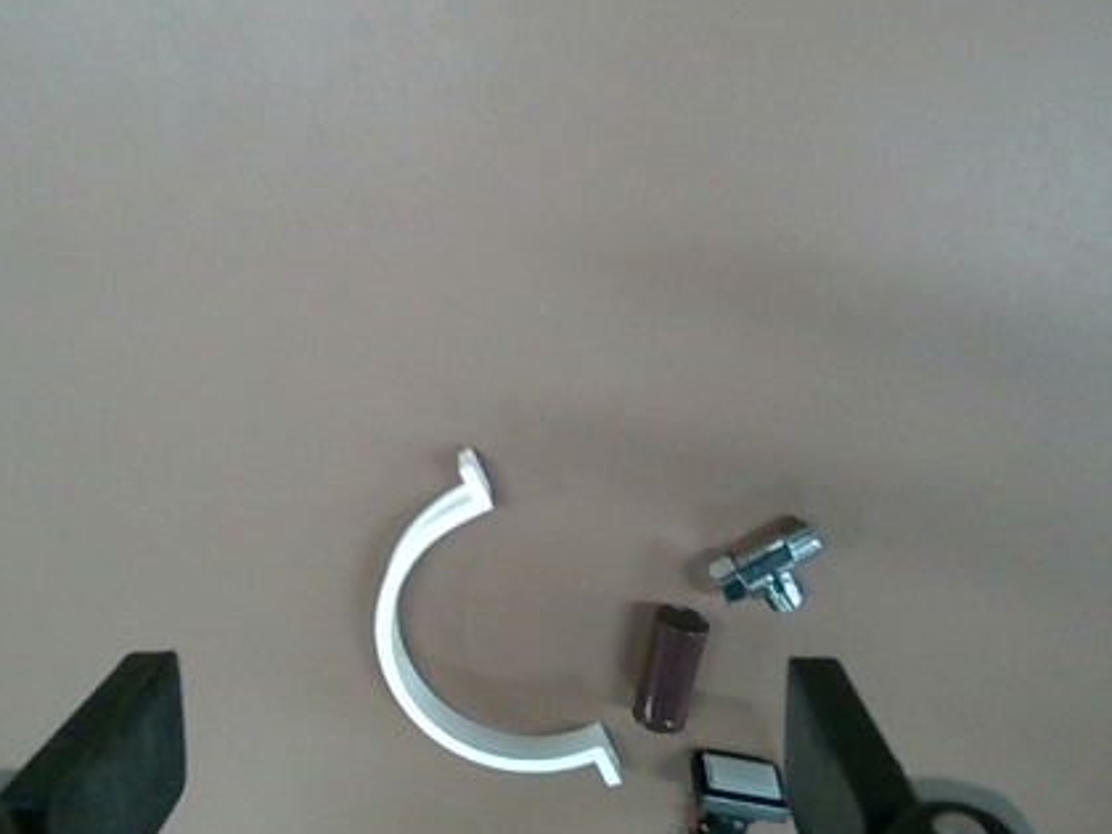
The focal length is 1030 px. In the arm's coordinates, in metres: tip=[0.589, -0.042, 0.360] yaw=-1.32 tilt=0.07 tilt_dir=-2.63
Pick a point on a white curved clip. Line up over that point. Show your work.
White curved clip: pixel (525, 753)
Spot straight below the gripper: (514, 333)
Offset right in the image ≈ 0.000 m
Offset up in the image ≈ -0.230 m
Image right, in the arm's axes = (cos(yaw), sin(yaw)) = (cos(-1.32), sin(-1.32)) = (0.248, -0.969)
Image up, in the arm's axes = (-sin(yaw), cos(yaw)) = (0.969, 0.248)
Move = offset right × image right + offset up × image up = 0.000 × (0.248, -0.969) + (-0.230) × (0.969, 0.248) = (-0.223, -0.057) m
Target = tip + move = (0.589, -0.042) + (-0.223, -0.057) = (0.366, -0.099) m
Distance to move = √((-0.223)² + (-0.057)²) = 0.230 m
Lined up to begin with (within 0.02 m)? 0.230 ≥ 0.02, so no
